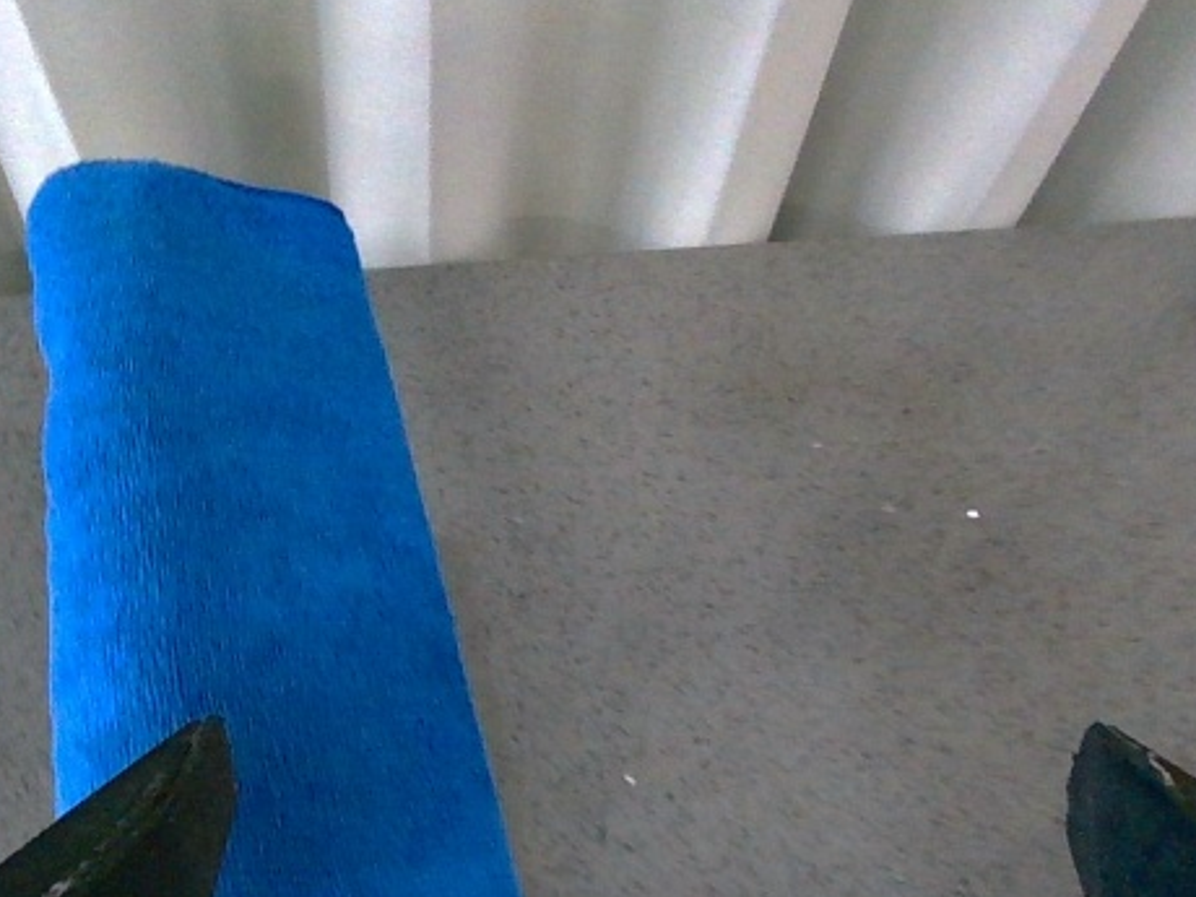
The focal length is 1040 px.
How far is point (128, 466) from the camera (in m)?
0.270
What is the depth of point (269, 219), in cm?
35.1
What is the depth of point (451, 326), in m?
0.535
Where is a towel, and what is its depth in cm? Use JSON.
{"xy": [240, 542], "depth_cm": 26.9}
